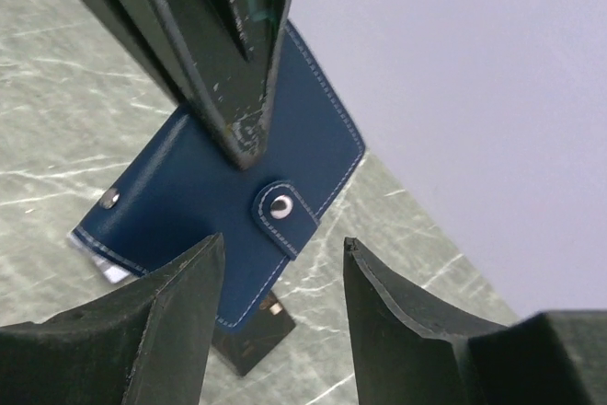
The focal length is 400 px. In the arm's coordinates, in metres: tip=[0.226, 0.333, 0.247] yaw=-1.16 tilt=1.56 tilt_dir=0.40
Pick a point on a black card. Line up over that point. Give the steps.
Black card: at (244, 348)
Spot straight below the gripper: (257, 266)
Offset right in the image ≈ 0.095 m (measured parallel to the ground, though from here the point appears left of the landing spot)
Offset up in the image ≈ 0.046 m (measured parallel to the ground, though from here the point appears below the landing spot)
Image right, in the arm's axes = (cos(yaw), sin(yaw)) = (cos(-1.16), sin(-1.16)) = (0.399, -0.917)
Image up, in the arm's axes = (-sin(yaw), cos(yaw)) = (0.917, 0.399)
Move = offset right * image right + offset up * image up = 0.095 * (0.399, -0.917) + 0.046 * (0.917, 0.399) = (0.080, -0.069) m
Target = tip + move = (0.226, 0.333) + (0.080, -0.069) = (0.306, 0.264) m
Length of the move = sqrt(0.080^2 + (-0.069)^2) = 0.106 m
Already lined up (within 0.02 m)? 0.106 >= 0.02, so no
